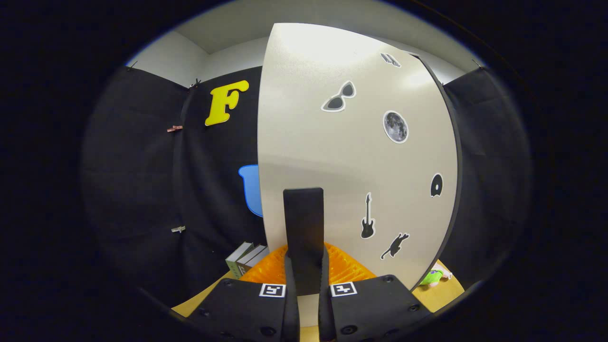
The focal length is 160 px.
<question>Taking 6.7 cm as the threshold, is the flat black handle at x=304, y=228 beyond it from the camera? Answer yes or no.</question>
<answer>yes</answer>
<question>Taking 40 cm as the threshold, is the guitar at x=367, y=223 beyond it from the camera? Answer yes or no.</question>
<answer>no</answer>
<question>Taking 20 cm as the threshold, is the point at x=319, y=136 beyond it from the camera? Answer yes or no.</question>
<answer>no</answer>
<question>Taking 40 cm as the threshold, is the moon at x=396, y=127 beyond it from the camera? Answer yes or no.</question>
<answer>no</answer>
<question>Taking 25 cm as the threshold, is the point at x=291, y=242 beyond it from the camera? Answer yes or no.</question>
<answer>no</answer>
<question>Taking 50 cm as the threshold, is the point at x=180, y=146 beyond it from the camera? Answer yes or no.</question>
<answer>yes</answer>
